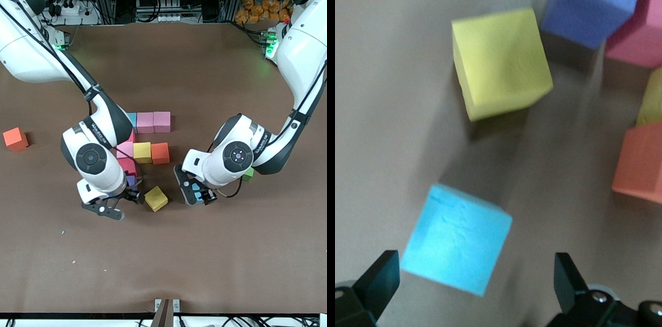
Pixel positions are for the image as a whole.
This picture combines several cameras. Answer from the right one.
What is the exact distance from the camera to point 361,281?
4.54 inches

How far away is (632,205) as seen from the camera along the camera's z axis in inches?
10.45

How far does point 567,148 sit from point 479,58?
12.3 cm

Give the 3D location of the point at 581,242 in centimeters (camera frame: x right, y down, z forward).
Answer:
(8.0, 7.7, 25.6)

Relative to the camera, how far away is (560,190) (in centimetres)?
25.4

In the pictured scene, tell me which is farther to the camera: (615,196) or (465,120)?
(615,196)

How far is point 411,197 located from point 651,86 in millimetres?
256

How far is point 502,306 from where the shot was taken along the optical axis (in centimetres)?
24.4

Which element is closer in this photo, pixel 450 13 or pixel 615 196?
pixel 450 13

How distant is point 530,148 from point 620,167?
9.1cm

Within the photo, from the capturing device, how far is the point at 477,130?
244mm

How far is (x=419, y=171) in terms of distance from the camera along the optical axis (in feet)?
0.773

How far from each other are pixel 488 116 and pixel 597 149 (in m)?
0.112

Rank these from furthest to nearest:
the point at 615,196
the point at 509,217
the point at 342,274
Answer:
1. the point at 615,196
2. the point at 342,274
3. the point at 509,217

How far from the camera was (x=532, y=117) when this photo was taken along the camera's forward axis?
0.828 feet

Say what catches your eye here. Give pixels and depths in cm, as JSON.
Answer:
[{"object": "loose yellow block", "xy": [501, 62], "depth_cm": 18.5}, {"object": "loose light blue block", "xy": [457, 240], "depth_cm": 18.1}]

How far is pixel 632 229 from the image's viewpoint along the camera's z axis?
0.265 meters

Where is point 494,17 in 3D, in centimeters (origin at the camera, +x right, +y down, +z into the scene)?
(-0.3, -10.2, 18.5)
